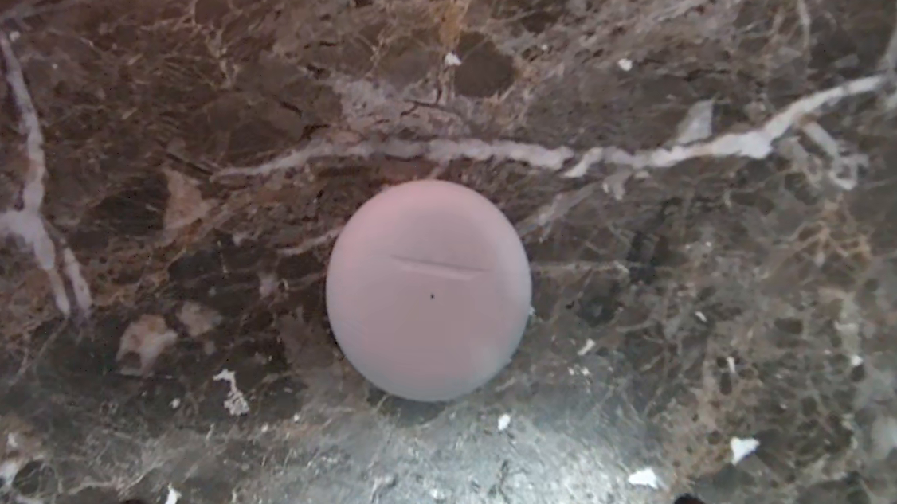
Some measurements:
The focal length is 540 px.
Check whether the width of the round pale pink charging case at <427, 289> is under 0.022 m.
(A) Yes
(B) No
(B) No
Say the depth of the round pale pink charging case at <427, 289>.
(A) 0.181 m
(B) 0.124 m
(B) 0.124 m
